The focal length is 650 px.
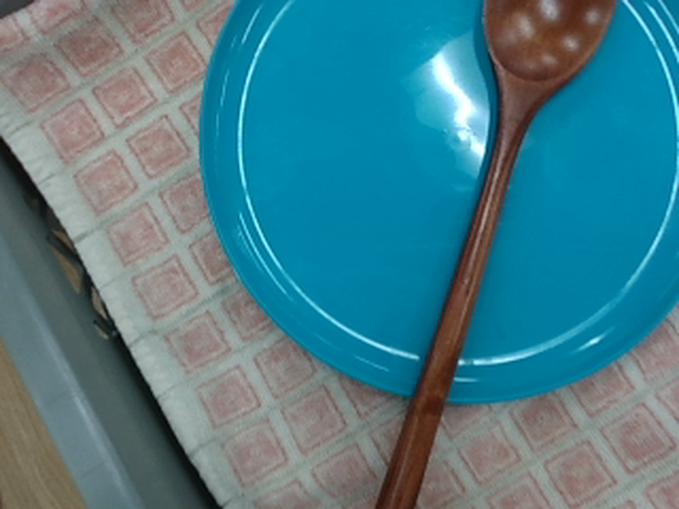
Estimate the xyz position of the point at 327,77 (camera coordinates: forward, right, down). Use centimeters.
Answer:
(22.6, -0.8, -6.1)

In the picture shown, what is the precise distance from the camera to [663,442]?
21.3 centimetres

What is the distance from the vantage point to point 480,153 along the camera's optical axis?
22.4cm

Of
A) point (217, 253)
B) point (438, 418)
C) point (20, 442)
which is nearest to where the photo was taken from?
point (438, 418)

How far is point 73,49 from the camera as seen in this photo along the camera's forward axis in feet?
0.747

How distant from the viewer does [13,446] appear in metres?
0.308

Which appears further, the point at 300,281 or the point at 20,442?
the point at 20,442

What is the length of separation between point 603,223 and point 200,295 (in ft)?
0.459

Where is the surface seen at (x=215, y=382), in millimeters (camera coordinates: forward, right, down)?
(226, -47, 45)

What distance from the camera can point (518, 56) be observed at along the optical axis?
213 mm

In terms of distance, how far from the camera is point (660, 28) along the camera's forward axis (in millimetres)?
223

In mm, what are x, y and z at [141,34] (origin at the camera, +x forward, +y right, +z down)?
(235, -75, -79)

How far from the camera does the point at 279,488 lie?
21.8 centimetres

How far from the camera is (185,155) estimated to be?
234 millimetres

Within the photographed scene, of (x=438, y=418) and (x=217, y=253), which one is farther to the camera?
(x=217, y=253)

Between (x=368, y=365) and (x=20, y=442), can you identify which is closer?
(x=368, y=365)

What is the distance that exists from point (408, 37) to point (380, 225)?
67mm

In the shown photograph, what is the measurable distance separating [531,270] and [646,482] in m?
0.077

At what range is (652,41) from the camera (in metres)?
0.224

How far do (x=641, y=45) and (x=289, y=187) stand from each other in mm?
130

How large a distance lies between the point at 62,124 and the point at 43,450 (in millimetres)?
163

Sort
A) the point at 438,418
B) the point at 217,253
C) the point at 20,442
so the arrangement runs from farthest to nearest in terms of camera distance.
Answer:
the point at 20,442
the point at 217,253
the point at 438,418

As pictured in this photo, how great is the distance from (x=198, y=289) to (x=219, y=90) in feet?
0.227
